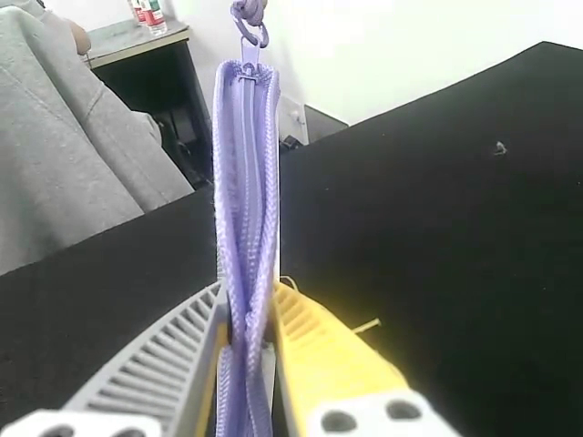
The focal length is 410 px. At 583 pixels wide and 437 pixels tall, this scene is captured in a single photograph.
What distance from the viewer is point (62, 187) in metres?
0.521

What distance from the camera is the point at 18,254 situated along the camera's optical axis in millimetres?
535

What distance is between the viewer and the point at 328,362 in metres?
0.094

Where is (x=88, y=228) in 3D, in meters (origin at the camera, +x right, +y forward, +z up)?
(-0.267, 0.543, -0.011)

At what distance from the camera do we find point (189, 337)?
0.102 m

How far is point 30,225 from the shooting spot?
52.5cm

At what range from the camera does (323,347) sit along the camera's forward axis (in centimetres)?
9.9

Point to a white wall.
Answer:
[391, 45]

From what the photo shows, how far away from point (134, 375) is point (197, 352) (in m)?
0.014

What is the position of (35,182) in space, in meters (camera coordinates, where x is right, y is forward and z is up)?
(-0.317, 0.510, 0.047)

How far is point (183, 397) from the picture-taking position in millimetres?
85

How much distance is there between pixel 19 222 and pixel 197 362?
536 millimetres

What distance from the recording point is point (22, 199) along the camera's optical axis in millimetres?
513

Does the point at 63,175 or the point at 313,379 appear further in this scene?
the point at 63,175
